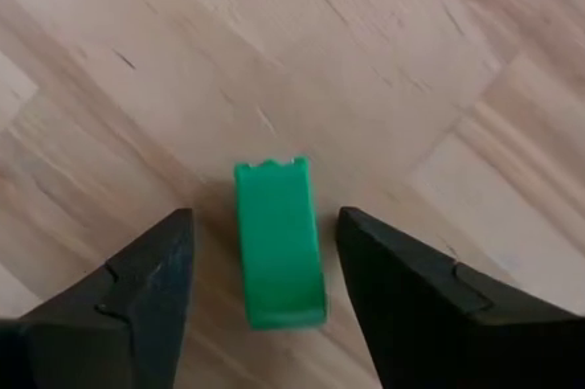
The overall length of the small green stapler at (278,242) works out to four centimetres.
